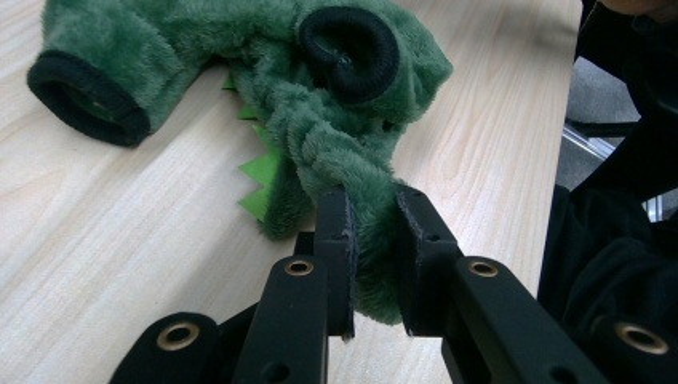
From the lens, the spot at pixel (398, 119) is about 0.166 metres away.
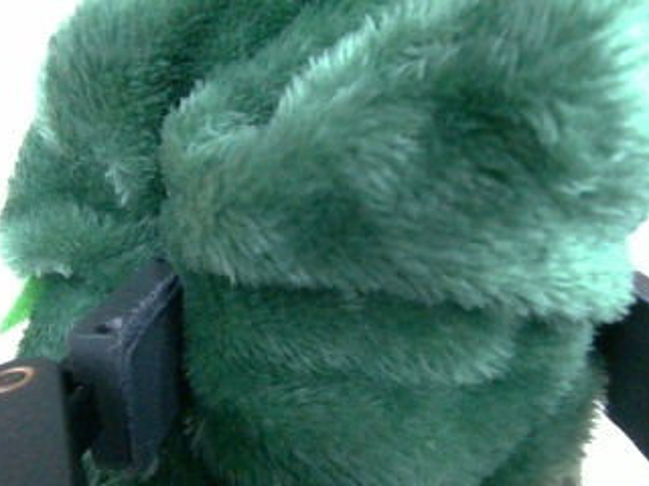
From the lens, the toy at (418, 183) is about 0.061 metres away.
